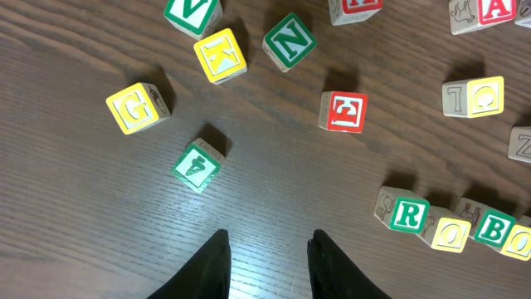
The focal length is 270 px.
1. A speaker who always confuses left and right asks for 'the right one' of the yellow cube at 137,105 and the green block at 290,41 in this picture. Which do they actually want, the green block at 290,41 or the yellow cube at 137,105?
The yellow cube
2. Poking the yellow cube at 137,105 so it drifts away from the yellow block at 485,88: right or left side, as the camera sees it?
Right
3. Which is horizontally closer to the right edge of the image, the yellow block at 485,88 or the green block at 290,41?
The yellow block
4. In OpenGL-style texture coordinates with v = 0 at the bottom of the image, which has the smaller v, the yellow cube at 137,105 or the green block at 290,41?
The yellow cube
5. If this image were a map with north pointing down, which of the green block at 290,41 or the yellow block at 485,88 would lie further north?
The yellow block
